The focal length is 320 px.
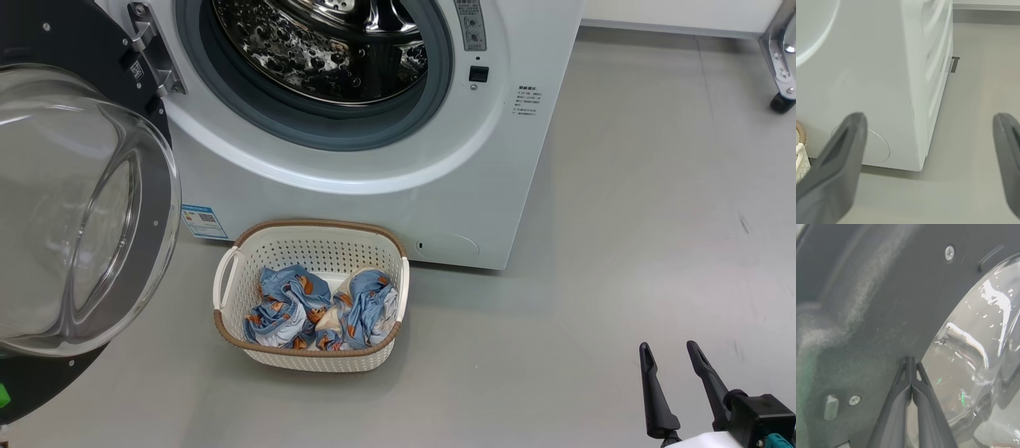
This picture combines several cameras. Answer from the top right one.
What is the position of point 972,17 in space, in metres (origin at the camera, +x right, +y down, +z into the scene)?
(0.220, -0.324, 1.086)

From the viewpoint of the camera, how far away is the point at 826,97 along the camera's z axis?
0.51 meters

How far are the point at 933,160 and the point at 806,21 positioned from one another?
356mm

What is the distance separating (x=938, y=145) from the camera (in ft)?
2.21

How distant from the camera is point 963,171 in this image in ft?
2.04

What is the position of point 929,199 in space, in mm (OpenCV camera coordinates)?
(37, 155, 584)

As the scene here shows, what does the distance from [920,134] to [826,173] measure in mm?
479

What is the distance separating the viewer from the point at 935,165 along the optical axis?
63.7 cm

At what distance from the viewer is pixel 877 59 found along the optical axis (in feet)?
1.44

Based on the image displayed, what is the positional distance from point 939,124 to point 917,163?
16.2cm

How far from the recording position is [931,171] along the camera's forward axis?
62.8cm

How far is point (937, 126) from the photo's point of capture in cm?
71.5

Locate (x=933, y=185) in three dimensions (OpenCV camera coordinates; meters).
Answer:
(0.046, 0.135, 0.604)

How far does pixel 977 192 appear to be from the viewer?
1.917 feet

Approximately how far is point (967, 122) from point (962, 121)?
1.1 centimetres

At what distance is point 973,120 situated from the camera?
72.1 cm

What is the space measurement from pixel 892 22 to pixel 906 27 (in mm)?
20
